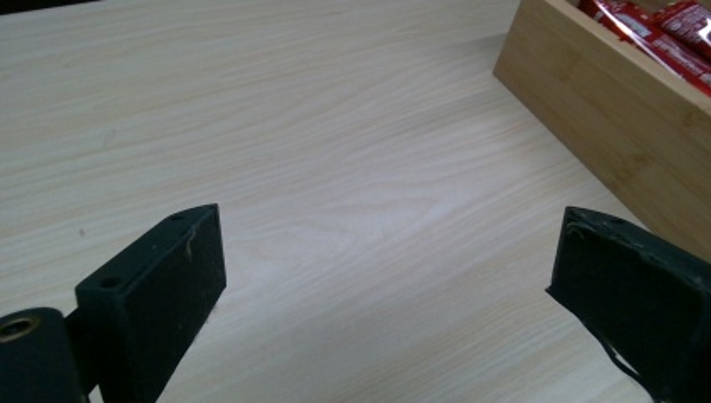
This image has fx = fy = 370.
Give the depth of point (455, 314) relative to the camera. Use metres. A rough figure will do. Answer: 0.20
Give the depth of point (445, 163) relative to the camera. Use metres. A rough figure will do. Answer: 0.26
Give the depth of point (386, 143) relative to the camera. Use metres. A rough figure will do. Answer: 0.27
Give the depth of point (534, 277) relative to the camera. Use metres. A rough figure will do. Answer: 0.21
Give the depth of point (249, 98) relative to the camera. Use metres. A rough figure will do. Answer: 0.30
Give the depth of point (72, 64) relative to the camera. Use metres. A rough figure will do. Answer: 0.32
